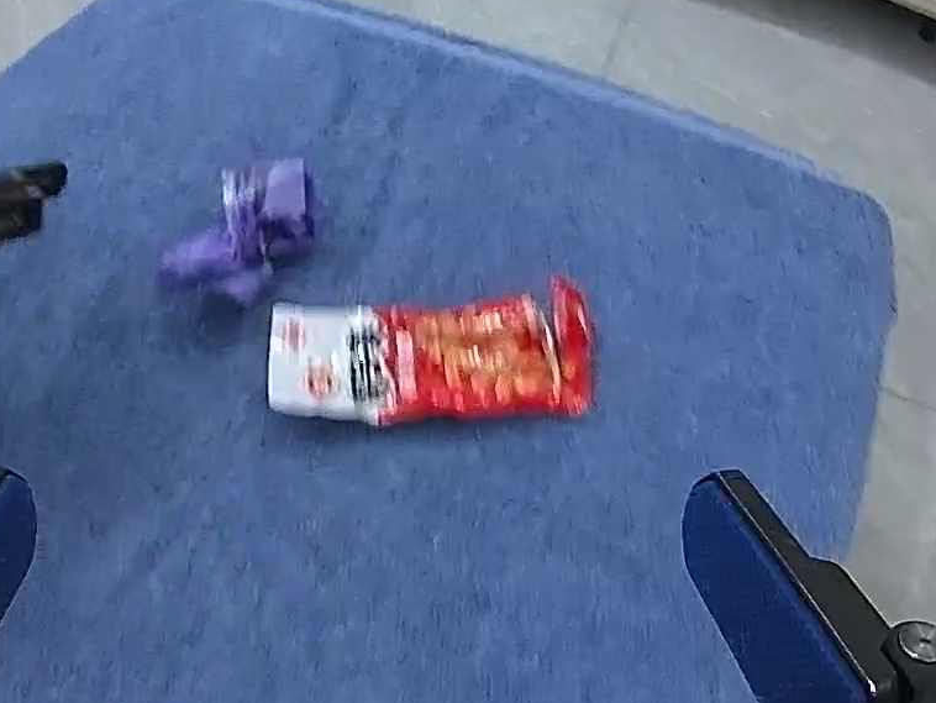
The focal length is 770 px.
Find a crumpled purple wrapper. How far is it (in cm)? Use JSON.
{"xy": [253, 232], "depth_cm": 37.4}
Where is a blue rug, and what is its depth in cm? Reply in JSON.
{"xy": [469, 109], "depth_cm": 46.3}
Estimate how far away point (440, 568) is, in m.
0.290
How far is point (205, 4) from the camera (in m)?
0.561
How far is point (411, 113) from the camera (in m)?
0.463
